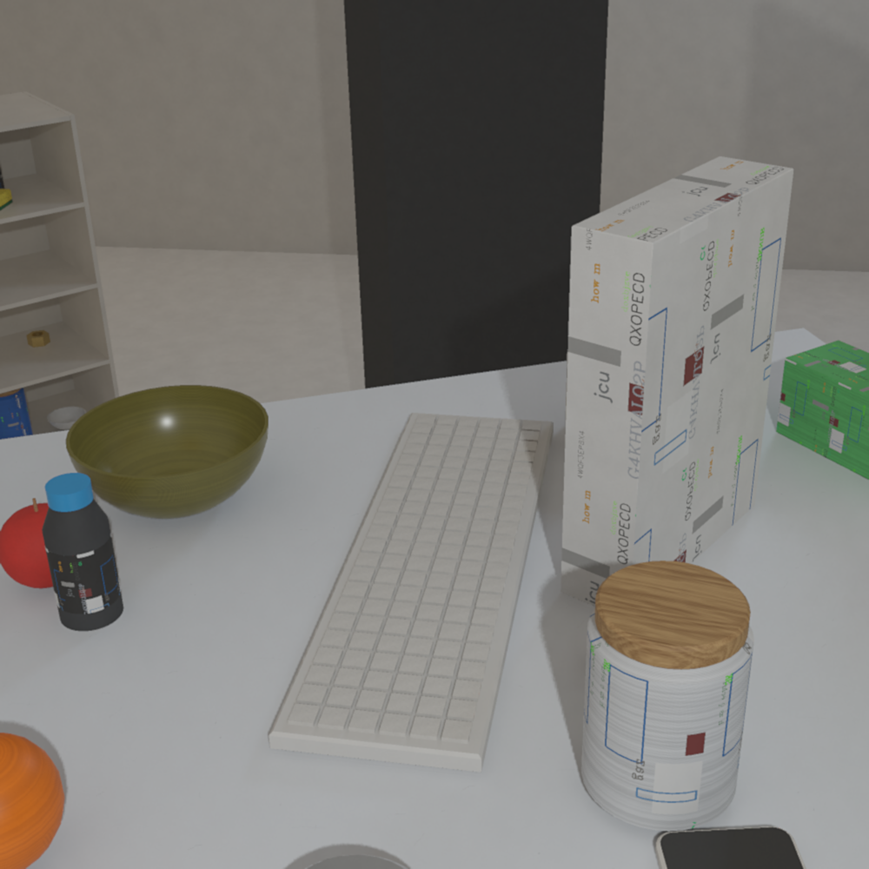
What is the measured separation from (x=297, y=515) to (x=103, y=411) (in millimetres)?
193

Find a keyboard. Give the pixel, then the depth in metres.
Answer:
(424, 600), 0.852 metres

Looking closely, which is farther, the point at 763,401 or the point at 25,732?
the point at 763,401

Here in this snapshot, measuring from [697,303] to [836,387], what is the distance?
281 millimetres

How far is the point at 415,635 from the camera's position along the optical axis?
0.818m

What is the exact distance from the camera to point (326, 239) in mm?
3908

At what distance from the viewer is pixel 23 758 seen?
25.59 inches

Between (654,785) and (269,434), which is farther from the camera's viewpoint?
(269,434)

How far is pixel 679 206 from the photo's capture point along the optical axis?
0.786m

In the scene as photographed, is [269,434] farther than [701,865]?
Yes

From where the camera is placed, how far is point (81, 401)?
2.635m

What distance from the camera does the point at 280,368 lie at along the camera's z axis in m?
3.161

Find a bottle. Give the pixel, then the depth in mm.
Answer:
(81, 555), 830 mm

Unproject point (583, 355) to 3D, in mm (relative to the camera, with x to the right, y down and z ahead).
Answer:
(96, -51, 790)

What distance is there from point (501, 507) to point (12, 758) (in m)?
0.433

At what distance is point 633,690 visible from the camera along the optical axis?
63.8cm

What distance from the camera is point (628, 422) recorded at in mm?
787

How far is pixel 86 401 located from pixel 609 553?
1.998 metres

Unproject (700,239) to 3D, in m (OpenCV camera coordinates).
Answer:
(0.168, -0.123, 0.773)
